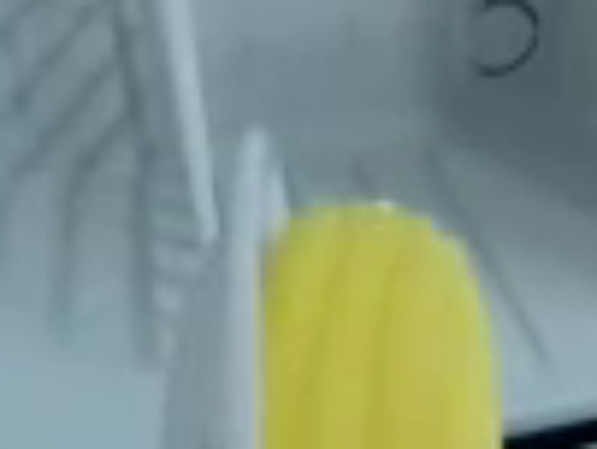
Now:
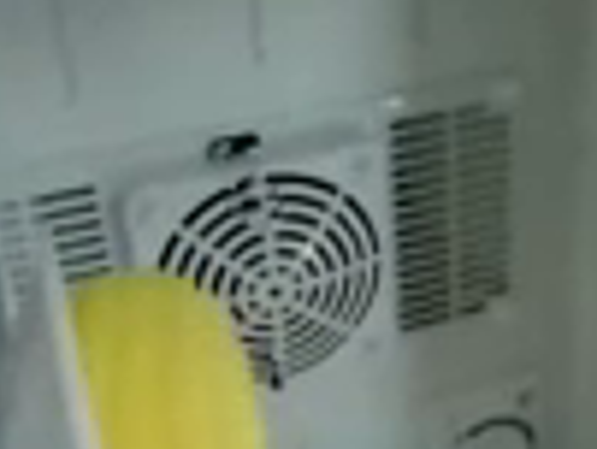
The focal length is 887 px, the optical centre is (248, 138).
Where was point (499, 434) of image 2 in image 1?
[509, 12]
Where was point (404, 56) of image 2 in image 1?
out of view
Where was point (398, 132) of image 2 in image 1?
out of view
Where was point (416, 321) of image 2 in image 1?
out of view
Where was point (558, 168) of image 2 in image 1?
out of view
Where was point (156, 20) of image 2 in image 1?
out of view
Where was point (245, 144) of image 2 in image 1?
out of view
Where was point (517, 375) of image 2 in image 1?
out of view
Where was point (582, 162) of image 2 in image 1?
out of view
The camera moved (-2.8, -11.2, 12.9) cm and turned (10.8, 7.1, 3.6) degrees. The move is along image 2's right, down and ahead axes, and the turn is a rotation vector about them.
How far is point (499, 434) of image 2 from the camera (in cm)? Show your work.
In image 1: (509, 12)
Lens distortion: too large to triangulate
Depth ≈ 36.3 cm
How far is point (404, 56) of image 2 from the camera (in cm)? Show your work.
In image 1: out of view, so can't triangulate
Depth ≈ 29.3 cm
